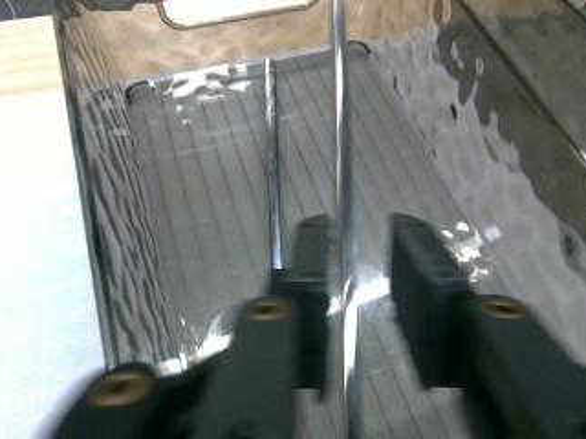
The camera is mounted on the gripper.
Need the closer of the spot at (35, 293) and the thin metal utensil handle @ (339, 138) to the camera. spot at (35, 293)
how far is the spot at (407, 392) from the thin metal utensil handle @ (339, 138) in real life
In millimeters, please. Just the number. 130
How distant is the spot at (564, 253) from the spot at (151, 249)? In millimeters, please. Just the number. 166
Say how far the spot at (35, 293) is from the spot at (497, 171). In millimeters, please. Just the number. 203
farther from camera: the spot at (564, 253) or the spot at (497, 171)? spot at (497, 171)
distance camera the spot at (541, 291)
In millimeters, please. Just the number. 160
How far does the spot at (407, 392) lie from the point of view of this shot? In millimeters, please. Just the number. 158
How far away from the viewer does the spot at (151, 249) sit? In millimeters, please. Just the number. 175
